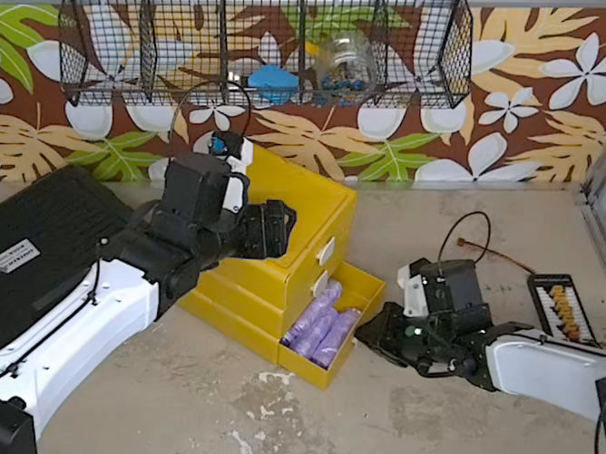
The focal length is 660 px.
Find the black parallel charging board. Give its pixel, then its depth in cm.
(566, 318), 103.9 cm
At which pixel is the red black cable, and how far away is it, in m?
(462, 242), 1.149 m
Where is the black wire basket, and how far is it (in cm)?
(227, 32), 99.1 cm
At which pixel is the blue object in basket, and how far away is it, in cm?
(276, 85), 95.7 cm
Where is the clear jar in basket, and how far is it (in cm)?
(347, 69), 99.7 cm
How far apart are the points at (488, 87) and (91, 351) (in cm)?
85.6
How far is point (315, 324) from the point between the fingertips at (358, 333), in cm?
6.5
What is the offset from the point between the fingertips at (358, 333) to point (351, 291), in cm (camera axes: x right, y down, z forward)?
-0.1, -5.9, 6.2
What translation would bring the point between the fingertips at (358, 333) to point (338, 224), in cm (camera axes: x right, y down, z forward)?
-4.2, -15.7, -8.7
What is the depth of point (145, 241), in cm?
65.7
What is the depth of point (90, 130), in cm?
117.6
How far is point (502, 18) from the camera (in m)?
1.007
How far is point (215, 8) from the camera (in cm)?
94.6
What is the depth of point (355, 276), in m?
1.032
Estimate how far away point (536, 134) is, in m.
1.201
